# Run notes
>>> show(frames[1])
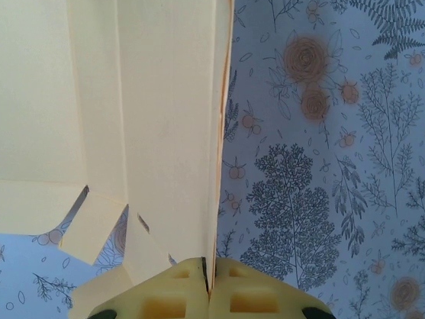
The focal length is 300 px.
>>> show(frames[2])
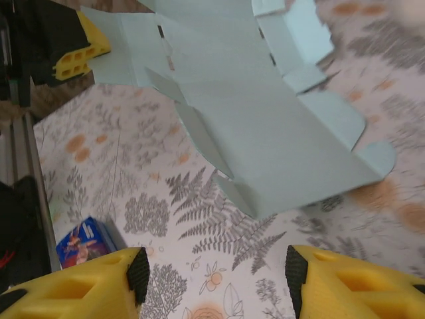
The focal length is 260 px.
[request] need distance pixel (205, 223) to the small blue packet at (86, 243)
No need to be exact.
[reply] 130 millimetres
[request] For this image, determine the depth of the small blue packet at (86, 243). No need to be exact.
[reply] 275 millimetres
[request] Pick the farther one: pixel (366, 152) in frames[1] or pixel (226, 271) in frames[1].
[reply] pixel (366, 152) in frames[1]
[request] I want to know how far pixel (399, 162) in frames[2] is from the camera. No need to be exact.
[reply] 248 millimetres
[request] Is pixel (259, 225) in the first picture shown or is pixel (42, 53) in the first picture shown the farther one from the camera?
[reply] pixel (259, 225) in the first picture shown
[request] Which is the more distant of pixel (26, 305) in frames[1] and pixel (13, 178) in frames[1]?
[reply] pixel (26, 305) in frames[1]
